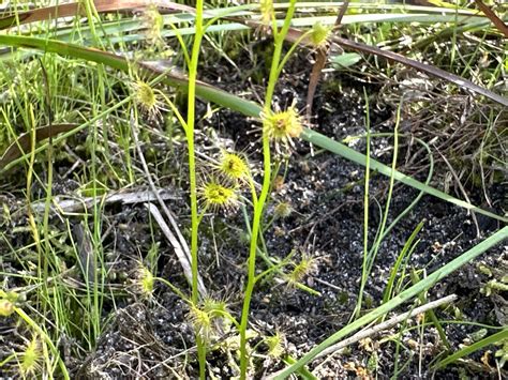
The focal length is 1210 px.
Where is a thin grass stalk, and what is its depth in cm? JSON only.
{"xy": [365, 206], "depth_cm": 43.7}
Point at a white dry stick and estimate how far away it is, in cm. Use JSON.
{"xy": [160, 221], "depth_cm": 47.3}
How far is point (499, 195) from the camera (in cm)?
48.2
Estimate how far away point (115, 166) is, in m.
0.503
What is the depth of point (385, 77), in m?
0.524
